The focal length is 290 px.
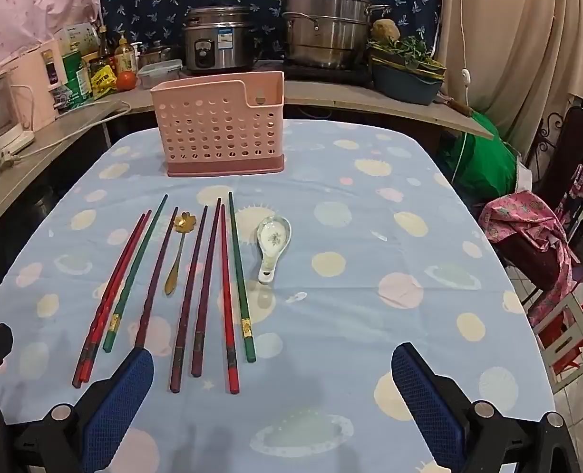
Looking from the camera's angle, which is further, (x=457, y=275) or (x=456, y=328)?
(x=457, y=275)

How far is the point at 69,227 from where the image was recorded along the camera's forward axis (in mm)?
343

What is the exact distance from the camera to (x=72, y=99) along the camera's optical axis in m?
0.661

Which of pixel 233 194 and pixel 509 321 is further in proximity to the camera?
pixel 233 194

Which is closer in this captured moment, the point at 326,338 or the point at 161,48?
the point at 326,338

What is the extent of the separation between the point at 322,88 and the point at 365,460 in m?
0.847

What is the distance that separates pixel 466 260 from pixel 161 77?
94.5cm

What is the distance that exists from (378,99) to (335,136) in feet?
0.988

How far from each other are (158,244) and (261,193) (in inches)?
5.99

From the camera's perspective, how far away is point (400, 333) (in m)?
0.244

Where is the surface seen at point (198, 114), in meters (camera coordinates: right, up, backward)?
(-0.125, 0.172, -0.370)

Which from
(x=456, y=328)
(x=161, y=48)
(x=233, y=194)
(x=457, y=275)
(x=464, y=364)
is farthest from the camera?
(x=161, y=48)

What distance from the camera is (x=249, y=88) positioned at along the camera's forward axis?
1.328ft

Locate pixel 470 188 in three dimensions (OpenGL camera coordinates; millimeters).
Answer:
(636, 184, -902)

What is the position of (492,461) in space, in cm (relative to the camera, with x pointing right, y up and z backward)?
(4.9, -5.0, -4.1)

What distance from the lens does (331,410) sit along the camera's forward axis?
0.193 m

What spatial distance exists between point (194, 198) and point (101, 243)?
14.0 cm

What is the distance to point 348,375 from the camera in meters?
0.215

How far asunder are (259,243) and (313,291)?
82mm

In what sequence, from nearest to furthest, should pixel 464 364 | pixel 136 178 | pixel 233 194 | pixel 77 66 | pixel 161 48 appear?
pixel 464 364, pixel 233 194, pixel 136 178, pixel 77 66, pixel 161 48

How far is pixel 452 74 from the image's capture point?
3.113 feet

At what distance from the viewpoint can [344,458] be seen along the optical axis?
0.539ft

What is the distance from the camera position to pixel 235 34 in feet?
2.629
